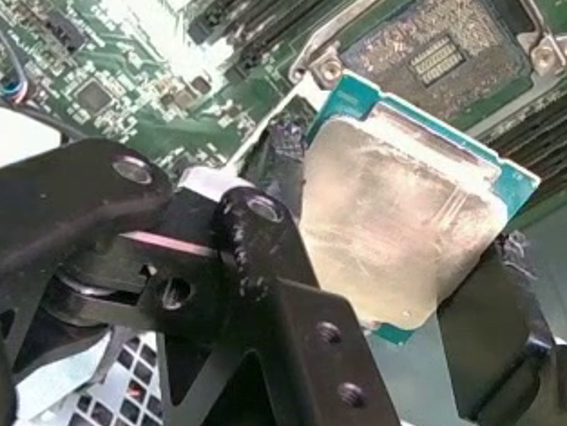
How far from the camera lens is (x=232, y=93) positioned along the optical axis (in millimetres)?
302

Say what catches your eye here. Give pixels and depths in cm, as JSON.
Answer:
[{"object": "cpu", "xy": [406, 218], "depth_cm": 14.3}]

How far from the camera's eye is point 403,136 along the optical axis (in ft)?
0.45

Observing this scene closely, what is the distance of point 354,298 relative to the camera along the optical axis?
155 mm

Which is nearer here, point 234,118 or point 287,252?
point 287,252

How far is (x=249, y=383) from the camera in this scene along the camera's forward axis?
0.294ft

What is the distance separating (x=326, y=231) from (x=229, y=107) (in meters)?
0.17

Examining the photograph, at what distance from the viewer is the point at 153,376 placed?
0.37 meters

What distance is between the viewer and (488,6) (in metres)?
0.27

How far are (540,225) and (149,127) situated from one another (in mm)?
177

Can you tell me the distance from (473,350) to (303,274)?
5.3 cm

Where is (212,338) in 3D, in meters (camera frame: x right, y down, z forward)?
(-0.011, 0.019, 0.111)

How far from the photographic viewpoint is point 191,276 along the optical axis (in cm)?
10.7

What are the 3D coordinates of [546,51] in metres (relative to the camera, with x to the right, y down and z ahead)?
(0.102, -0.063, 0.277)

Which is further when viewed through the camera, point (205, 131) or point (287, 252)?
point (205, 131)

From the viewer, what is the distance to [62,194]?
0.09 metres

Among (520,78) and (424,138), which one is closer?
(424,138)

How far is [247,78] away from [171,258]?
0.20 meters
